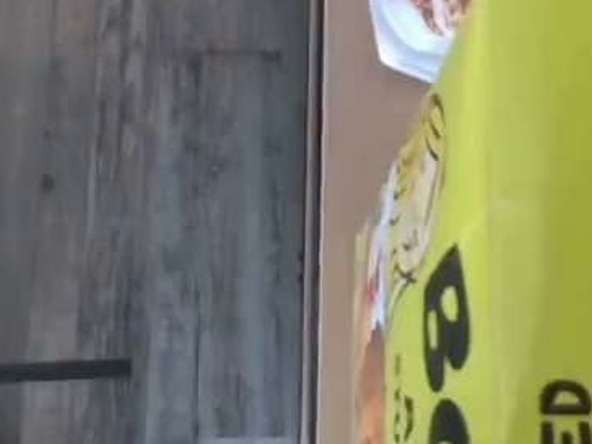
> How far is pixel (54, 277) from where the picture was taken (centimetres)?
Around 103.7 cm.
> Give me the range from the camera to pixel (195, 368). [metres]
Around 1.009 m.
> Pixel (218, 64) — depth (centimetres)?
Around 111.3 cm.
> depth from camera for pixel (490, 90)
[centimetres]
Around 14.2 cm.
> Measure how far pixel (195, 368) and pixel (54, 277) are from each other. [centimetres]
Around 17.4 cm.
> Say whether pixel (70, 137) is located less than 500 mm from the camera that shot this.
No.
